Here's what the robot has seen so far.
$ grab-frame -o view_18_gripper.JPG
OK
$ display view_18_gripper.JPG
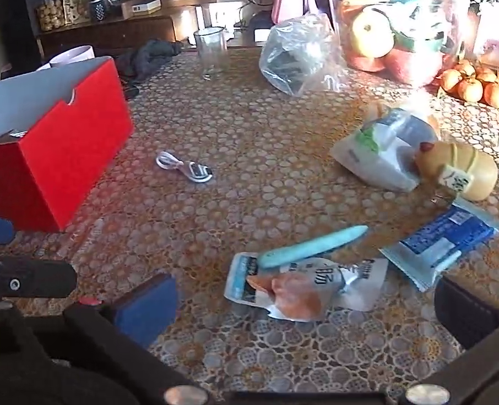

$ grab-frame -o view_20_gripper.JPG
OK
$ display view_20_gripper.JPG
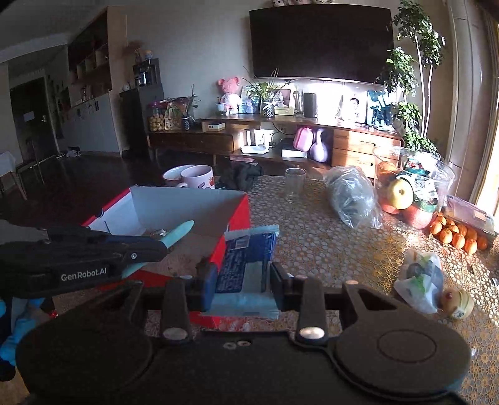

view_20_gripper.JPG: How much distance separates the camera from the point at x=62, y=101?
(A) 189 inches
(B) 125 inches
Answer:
B
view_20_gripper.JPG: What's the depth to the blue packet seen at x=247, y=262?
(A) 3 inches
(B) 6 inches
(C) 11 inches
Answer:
B
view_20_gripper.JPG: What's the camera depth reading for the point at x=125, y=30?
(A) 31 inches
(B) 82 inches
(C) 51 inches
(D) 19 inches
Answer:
B
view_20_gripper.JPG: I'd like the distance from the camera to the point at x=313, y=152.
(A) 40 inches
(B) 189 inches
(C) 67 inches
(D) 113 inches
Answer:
C
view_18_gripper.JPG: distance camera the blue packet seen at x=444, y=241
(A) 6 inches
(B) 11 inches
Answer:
B
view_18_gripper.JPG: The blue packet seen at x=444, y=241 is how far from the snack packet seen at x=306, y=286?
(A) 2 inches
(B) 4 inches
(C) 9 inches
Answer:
B
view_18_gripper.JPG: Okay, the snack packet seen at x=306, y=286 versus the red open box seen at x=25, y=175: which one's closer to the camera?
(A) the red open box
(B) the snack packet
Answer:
B
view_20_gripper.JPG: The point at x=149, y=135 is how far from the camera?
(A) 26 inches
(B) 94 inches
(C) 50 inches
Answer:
B
